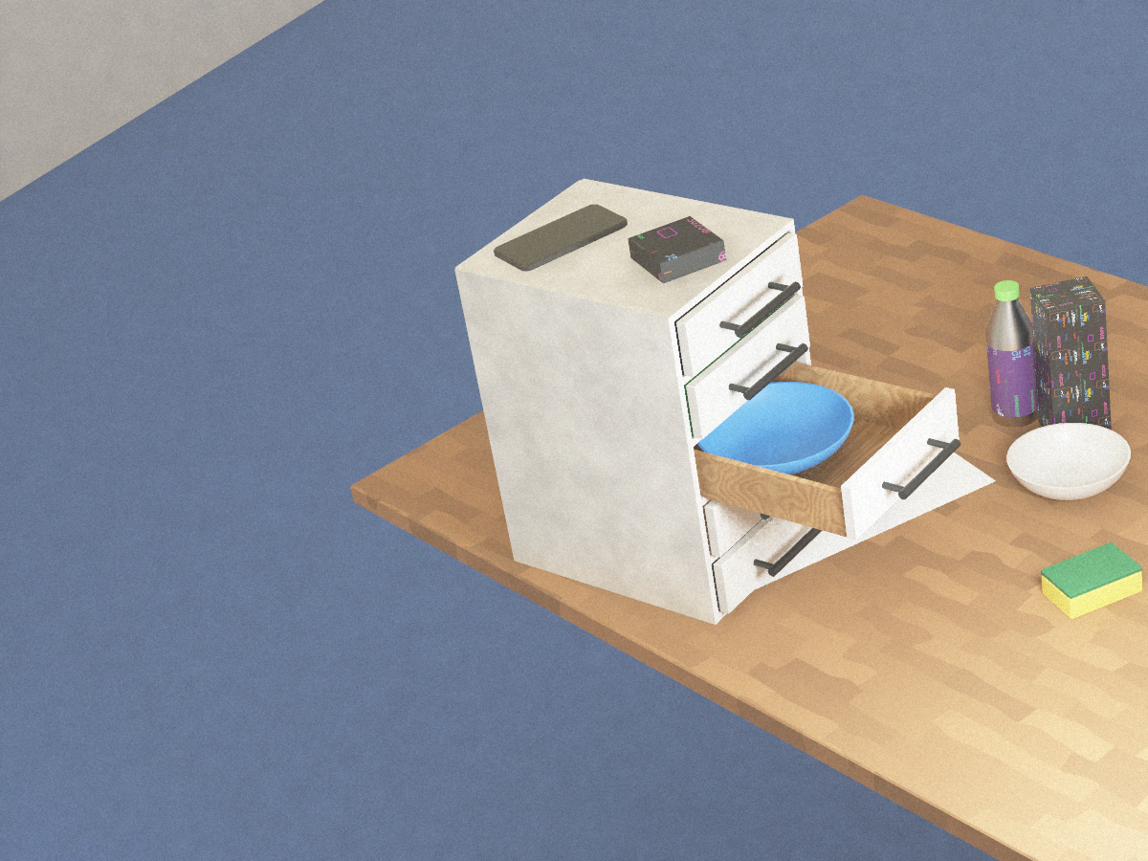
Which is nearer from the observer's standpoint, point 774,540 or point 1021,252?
point 774,540

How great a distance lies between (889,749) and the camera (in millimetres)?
2573

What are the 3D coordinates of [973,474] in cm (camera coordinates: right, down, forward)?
(49.8, 5.5, 299.7)

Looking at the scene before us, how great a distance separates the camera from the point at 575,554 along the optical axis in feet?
9.548

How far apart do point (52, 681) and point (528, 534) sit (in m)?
1.769

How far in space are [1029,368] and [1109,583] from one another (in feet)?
1.352

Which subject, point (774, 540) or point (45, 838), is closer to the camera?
point (774, 540)

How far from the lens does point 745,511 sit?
279.0cm

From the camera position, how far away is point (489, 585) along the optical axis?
14.678 ft

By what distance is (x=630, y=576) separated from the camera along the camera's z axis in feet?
9.400

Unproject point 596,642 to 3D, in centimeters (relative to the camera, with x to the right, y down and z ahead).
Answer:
(4.0, 37.6, 427.0)

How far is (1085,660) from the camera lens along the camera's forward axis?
8.694ft

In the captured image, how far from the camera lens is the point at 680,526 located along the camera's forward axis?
276.3cm

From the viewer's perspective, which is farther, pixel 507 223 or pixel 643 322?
pixel 507 223

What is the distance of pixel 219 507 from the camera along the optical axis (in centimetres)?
486.4

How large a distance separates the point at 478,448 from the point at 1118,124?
2.954 m

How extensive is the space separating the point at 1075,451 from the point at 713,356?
1.887 ft
